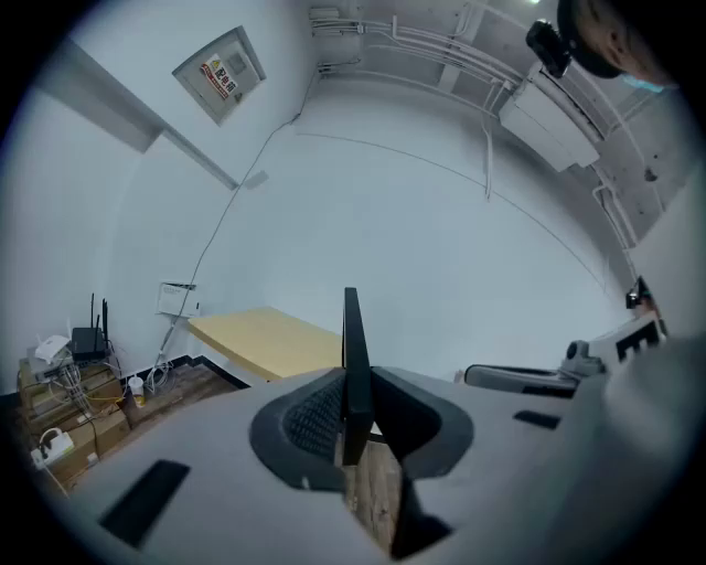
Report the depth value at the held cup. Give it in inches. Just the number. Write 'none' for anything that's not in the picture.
none
What margin of depth does the point at 423,251 have over the table @ 270,341 in inches? Just the number. Write 'none' for anything that's not in the picture.
16.9
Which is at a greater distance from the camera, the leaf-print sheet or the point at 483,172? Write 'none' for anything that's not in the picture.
none
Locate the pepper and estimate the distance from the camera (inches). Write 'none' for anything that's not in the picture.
none
